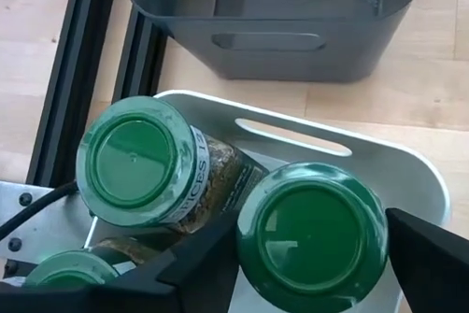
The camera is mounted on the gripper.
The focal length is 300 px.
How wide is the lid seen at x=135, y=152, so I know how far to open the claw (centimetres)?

4.4

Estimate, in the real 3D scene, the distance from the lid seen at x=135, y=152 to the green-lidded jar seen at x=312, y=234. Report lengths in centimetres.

6.3

